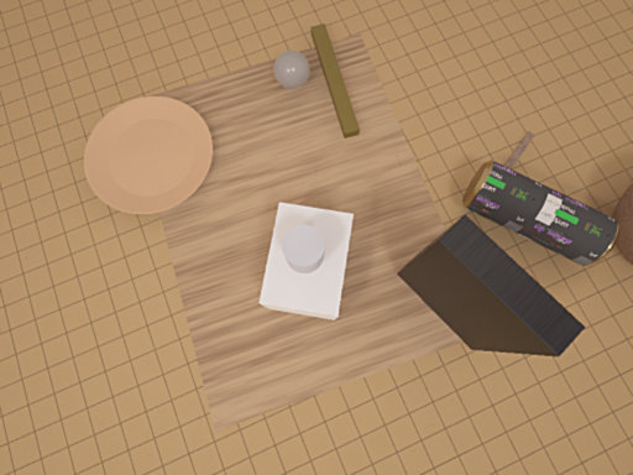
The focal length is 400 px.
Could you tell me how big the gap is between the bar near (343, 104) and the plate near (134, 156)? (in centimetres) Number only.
14.1
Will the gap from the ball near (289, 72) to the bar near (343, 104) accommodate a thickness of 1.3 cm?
Yes
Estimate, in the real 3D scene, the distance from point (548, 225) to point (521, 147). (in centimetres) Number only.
11.0
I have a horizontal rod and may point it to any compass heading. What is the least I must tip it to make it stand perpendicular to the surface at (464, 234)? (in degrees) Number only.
90
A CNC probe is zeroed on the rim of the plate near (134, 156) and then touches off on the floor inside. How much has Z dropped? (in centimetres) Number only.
0.8
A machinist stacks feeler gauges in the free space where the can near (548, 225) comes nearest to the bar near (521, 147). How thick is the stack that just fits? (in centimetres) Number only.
1.3
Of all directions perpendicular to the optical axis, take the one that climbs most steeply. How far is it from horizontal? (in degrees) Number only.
14
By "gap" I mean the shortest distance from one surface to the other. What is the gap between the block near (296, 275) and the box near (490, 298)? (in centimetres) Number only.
5.5
